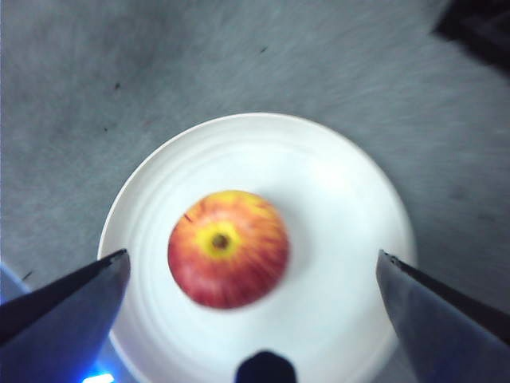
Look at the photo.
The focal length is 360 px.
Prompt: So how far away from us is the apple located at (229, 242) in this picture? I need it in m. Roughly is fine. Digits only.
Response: 0.19

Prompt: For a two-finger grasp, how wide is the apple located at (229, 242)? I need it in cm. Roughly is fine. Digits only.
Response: 7

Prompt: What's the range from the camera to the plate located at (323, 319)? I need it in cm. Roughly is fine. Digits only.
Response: 24

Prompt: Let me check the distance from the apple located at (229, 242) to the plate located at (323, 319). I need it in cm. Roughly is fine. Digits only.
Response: 10

